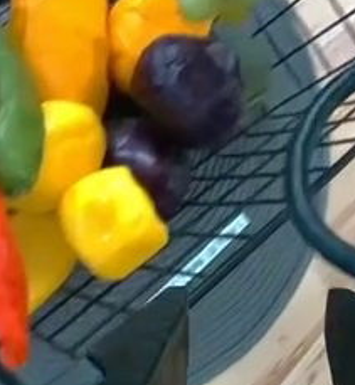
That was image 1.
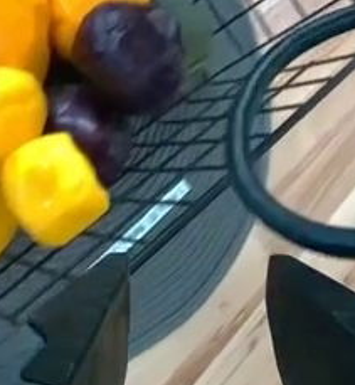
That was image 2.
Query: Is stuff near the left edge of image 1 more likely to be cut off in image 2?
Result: Yes
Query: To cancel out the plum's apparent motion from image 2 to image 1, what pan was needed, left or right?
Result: Right
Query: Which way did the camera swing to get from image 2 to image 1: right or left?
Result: Left
